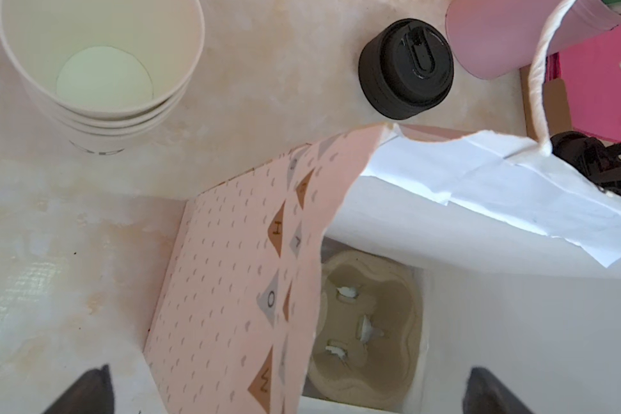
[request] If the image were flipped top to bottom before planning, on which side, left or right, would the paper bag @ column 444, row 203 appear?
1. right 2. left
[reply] 1. right
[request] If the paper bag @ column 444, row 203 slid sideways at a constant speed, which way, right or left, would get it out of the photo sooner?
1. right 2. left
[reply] 1. right
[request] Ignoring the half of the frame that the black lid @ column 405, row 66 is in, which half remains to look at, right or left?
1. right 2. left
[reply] 2. left
